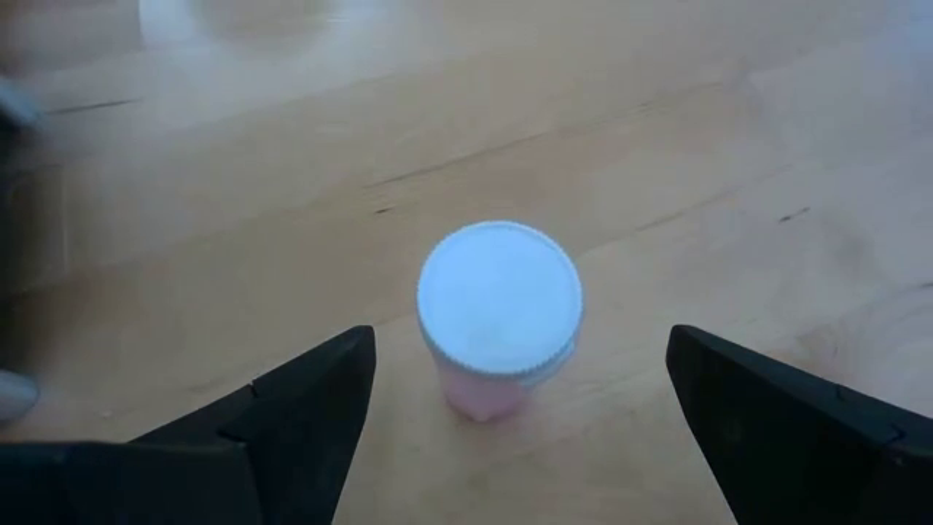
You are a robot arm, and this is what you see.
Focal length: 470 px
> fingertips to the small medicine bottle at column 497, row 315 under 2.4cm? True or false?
False
